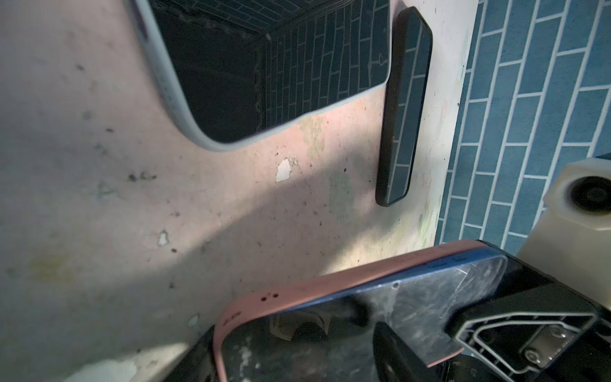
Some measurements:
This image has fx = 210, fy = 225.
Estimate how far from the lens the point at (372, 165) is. About 0.188 m.
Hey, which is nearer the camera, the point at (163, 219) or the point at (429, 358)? The point at (163, 219).
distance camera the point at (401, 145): About 0.201 m.
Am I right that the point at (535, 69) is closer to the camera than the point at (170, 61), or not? No.
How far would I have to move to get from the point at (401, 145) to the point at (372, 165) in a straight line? About 0.039 m.
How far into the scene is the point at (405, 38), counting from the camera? About 0.168 m.
